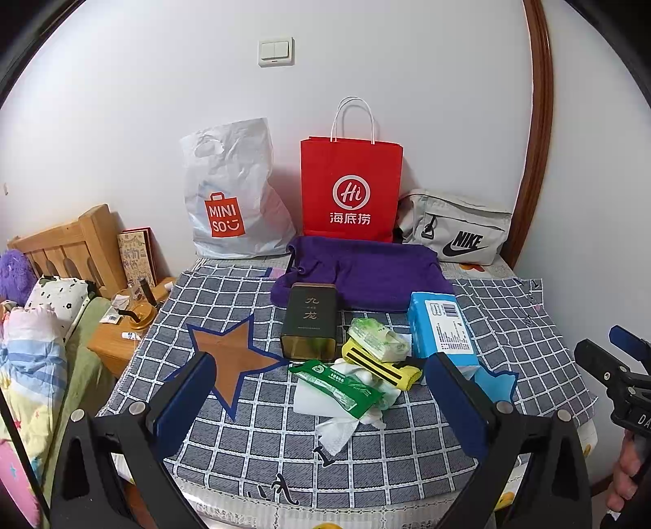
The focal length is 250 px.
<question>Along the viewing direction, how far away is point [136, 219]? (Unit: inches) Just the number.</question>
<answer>27.3</answer>
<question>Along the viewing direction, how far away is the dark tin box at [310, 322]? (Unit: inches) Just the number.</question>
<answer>14.1</answer>
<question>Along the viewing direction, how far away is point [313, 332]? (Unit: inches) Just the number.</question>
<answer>13.5</answer>
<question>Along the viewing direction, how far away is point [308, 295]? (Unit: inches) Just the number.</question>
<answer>16.0</answer>
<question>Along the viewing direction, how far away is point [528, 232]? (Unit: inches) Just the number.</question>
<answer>24.8</answer>
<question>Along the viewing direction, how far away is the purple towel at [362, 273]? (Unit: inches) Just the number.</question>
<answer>21.9</answer>
